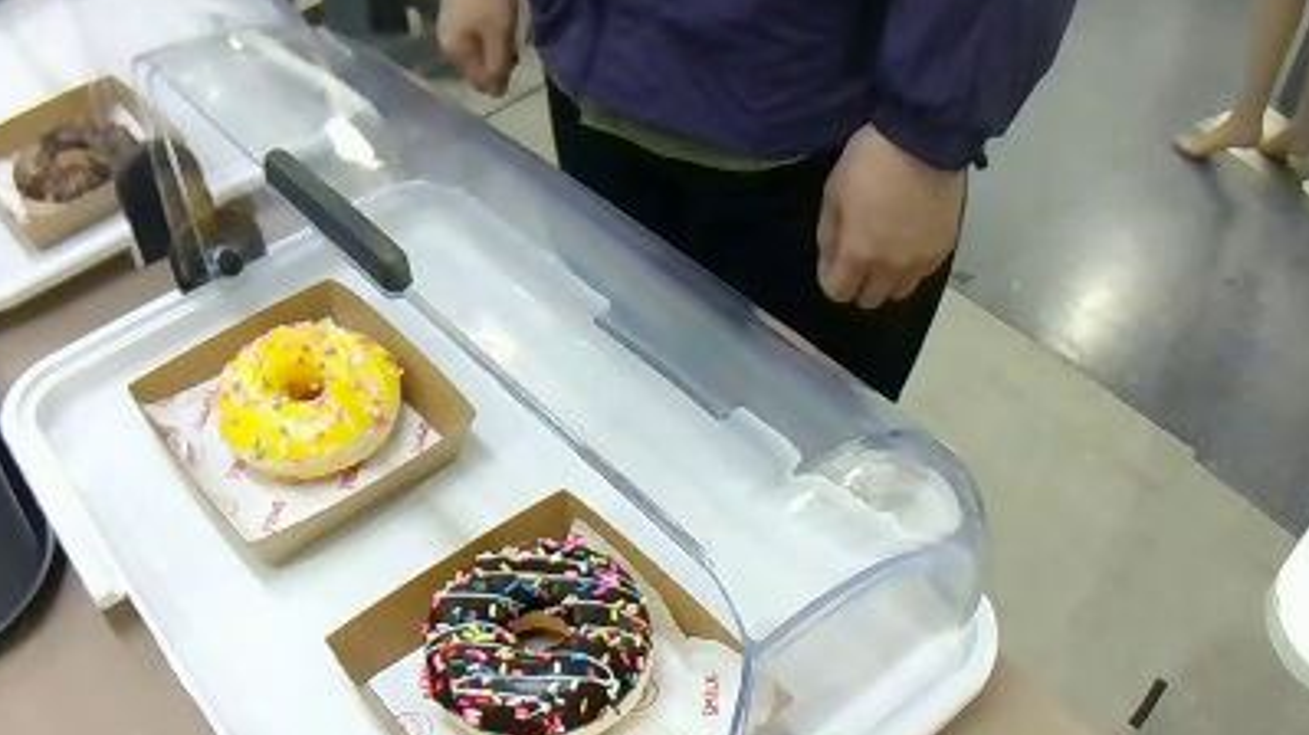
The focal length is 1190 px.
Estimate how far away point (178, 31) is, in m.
0.615
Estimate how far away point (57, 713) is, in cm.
49.9
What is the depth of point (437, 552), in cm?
54.5
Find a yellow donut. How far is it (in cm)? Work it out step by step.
Location: (313, 395)
Edge pixels: (218, 398), (398, 398)
Size in the image = 398 - 218 = 180 px
Physical size ≈ 9.3 cm
Distance = focal length * physical size / size in the image = 1190 * 9.3 / 180 = 61.5 cm
